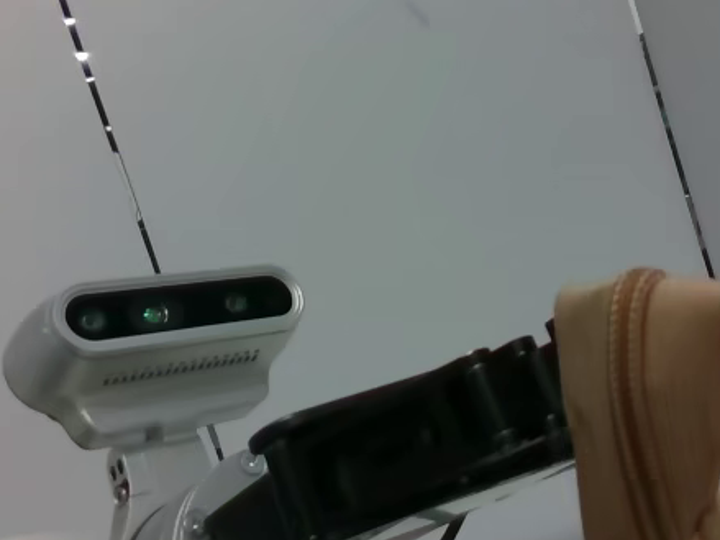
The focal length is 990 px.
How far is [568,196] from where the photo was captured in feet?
2.61

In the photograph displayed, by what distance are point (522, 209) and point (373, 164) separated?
12.7cm

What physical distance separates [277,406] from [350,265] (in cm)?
11.8

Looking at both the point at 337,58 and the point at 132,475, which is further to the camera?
the point at 337,58

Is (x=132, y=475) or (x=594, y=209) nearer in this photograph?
(x=132, y=475)

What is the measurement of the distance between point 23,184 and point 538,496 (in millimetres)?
448

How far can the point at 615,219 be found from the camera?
0.81 m

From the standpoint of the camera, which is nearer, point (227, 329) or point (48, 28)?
point (227, 329)

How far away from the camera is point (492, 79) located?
78.0 cm

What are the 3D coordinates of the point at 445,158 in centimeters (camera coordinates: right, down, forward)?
(6.7, -8.7, 77.1)

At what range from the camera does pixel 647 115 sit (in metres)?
0.81

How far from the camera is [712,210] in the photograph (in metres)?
0.78

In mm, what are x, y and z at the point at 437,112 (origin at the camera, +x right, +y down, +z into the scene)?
(60, -123, 769)

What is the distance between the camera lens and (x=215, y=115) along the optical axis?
731mm

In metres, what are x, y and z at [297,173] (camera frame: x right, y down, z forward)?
(-0.047, -0.073, 0.744)

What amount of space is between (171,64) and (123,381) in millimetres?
470

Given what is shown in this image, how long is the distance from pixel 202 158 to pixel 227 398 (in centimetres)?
42.9

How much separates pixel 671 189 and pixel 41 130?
49.4 cm

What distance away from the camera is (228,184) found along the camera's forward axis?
73.3cm

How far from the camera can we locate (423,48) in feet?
2.52

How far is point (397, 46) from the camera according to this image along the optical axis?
76.2cm
